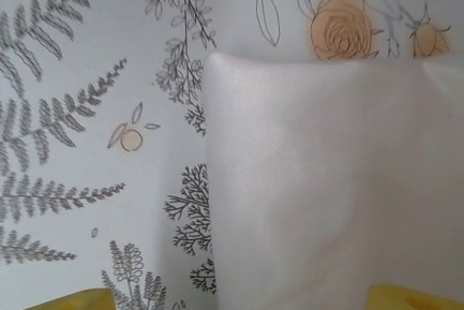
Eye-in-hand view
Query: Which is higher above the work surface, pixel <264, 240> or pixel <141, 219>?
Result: pixel <264, 240>
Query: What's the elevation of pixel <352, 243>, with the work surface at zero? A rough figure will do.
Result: 0.04 m
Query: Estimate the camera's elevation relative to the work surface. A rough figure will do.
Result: 0.15 m
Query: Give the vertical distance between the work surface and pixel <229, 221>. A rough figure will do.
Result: 0.03 m
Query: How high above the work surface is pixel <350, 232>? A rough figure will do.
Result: 0.04 m
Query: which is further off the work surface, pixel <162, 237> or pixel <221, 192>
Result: pixel <221, 192>
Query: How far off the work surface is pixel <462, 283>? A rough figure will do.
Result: 0.03 m
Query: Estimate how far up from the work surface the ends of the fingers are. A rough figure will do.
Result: 0.06 m
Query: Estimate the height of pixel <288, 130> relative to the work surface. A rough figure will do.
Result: 0.04 m
